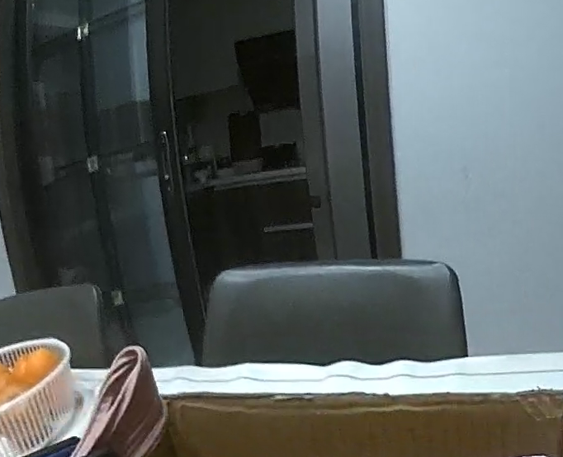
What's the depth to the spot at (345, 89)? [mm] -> 1477 millimeters
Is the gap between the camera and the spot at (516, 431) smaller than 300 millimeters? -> yes
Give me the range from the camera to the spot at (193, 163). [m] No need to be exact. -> 3.99 meters
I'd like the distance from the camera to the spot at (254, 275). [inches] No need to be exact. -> 28 inches
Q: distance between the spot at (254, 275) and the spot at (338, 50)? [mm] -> 996 millimeters
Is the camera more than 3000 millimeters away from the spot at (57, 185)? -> no
